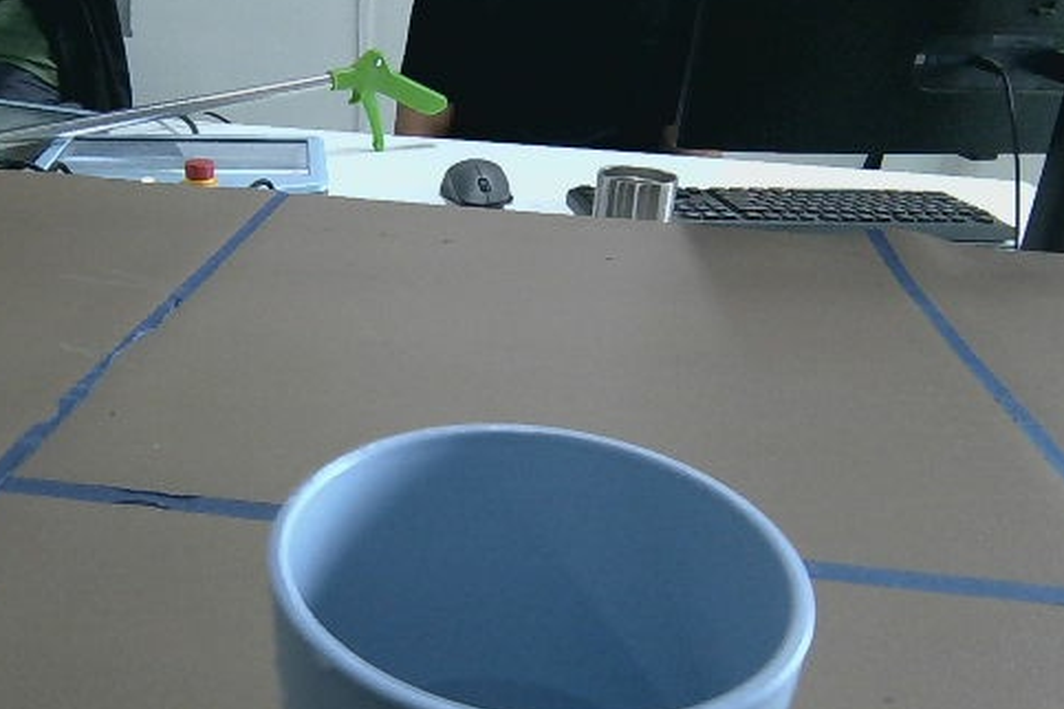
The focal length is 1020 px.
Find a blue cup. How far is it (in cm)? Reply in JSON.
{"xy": [545, 633], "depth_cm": 19.4}
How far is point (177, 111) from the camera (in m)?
1.16
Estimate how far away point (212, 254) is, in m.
0.59
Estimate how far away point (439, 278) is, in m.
0.57
